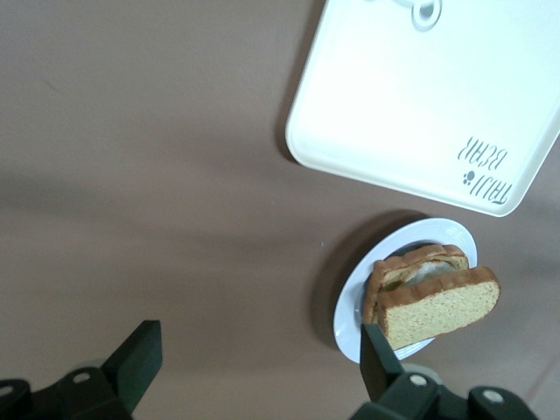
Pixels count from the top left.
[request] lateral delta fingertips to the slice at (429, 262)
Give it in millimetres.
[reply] 181 millimetres to the right
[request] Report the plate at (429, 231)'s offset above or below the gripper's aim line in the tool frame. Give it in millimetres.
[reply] 21 millimetres up
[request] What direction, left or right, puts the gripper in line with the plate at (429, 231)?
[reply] right
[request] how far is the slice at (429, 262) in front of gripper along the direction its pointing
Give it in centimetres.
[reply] roughly 23.0 centimetres
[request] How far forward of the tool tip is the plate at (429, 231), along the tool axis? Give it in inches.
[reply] roughly 9.2 inches
